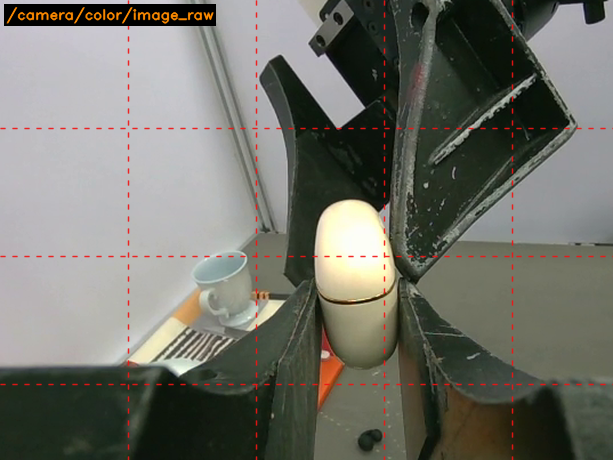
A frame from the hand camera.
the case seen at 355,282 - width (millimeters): 21
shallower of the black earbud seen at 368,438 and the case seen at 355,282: case
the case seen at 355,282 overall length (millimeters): 50
